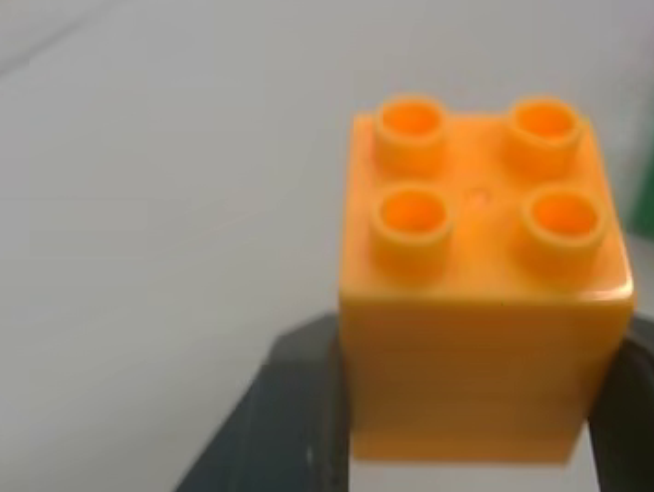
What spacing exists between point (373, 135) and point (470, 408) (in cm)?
3.7

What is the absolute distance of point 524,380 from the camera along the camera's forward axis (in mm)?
87

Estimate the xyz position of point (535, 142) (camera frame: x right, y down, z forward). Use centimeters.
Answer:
(2.6, -1.3, 8.9)

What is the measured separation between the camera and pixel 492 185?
91mm

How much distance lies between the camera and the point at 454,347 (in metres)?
0.085

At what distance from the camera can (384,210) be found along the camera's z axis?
8.5cm

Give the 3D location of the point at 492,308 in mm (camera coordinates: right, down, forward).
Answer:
(18, 7, 80)

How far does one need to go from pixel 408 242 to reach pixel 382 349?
1.5cm

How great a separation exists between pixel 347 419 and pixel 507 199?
0.111 feet

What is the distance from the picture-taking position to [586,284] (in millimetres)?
78

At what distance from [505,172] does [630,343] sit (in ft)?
0.088

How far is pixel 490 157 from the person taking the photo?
95mm

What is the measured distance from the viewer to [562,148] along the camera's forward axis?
8.9 centimetres

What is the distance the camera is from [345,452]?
0.274ft

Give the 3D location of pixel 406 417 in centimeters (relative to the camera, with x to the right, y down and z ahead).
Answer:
(1.0, 2.3, 9.4)

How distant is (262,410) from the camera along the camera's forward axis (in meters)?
0.072
